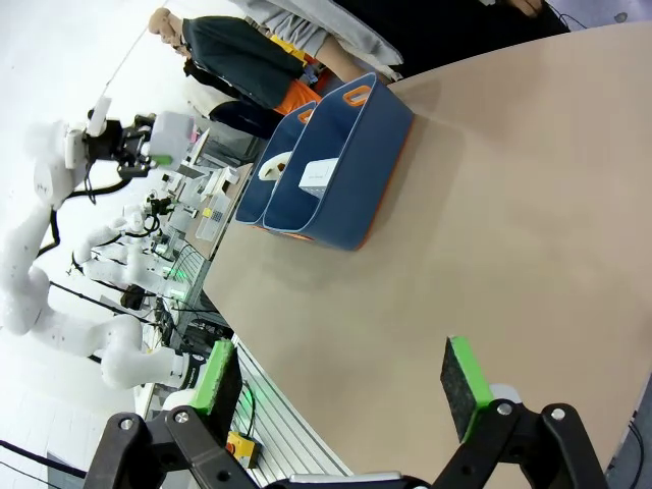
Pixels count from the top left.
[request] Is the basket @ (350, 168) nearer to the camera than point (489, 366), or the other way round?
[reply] point (489, 366)
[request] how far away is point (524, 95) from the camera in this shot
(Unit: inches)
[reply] approx. 15.1 inches
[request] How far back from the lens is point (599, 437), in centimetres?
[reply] approx. 19.4 centimetres
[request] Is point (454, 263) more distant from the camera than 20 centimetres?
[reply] yes
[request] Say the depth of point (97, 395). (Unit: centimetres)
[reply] approx. 365.9 centimetres
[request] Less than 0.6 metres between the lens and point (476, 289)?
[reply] yes
